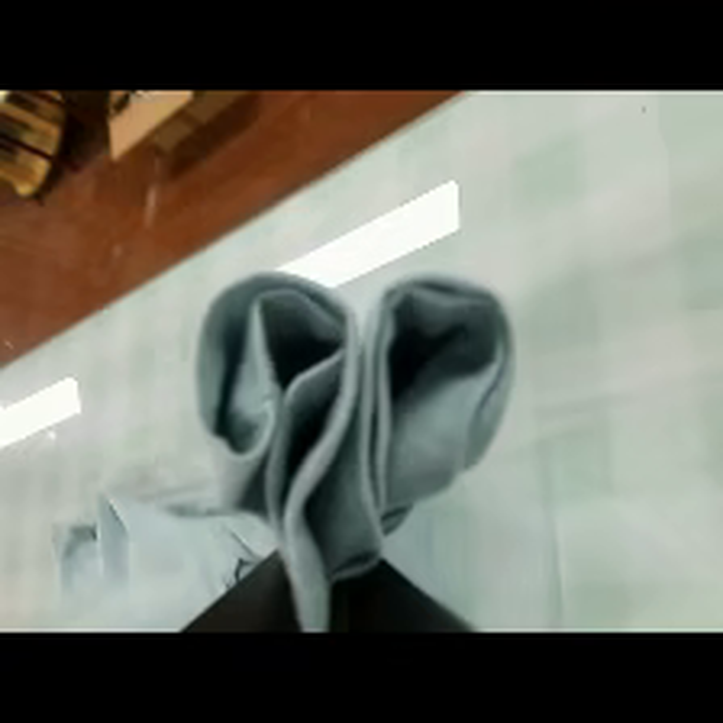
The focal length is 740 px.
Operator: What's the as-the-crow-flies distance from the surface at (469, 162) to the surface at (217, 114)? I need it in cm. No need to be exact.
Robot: 182 cm.
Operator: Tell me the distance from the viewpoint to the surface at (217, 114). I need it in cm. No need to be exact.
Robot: 207 cm.
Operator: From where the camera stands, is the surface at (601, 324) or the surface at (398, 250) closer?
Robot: The surface at (601, 324).
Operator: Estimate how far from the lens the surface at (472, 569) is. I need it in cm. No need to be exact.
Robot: 37 cm.
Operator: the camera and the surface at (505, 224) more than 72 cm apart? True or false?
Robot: False.
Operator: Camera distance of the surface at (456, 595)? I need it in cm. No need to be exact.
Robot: 37 cm.
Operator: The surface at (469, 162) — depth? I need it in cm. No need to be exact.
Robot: 41 cm.
